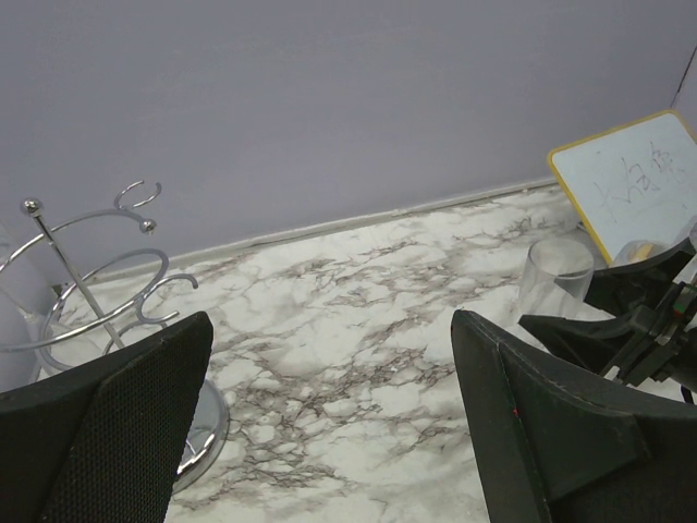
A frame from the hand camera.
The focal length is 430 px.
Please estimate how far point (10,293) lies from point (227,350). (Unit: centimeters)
34.8
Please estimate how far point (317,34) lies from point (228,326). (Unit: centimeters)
42.7
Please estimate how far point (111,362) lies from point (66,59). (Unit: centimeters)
60.3
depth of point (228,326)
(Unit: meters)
0.609
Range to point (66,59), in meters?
0.532
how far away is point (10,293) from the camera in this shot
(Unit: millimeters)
625
